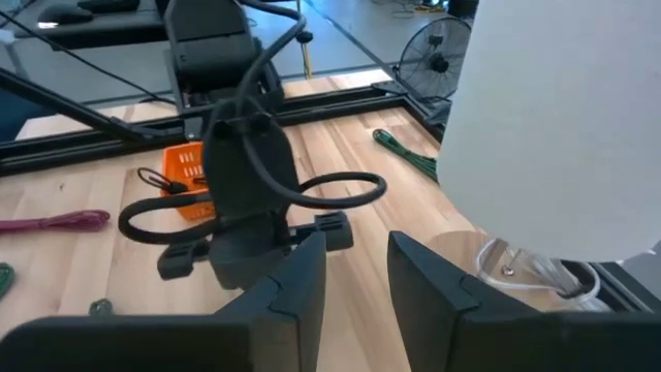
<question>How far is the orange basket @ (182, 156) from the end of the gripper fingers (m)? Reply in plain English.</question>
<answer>My estimate: 0.447 meters.</answer>
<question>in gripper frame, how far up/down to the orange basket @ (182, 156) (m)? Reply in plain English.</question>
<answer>You'd move 0.073 meters down.</answer>
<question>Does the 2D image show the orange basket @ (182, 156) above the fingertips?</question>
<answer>Yes.</answer>
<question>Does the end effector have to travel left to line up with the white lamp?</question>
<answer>No</answer>
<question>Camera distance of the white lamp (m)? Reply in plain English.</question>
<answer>0.180 meters from the camera.</answer>
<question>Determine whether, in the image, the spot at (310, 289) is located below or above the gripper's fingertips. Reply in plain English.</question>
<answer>In the image, the spot at (310, 289) is below the gripper's fingertips.</answer>
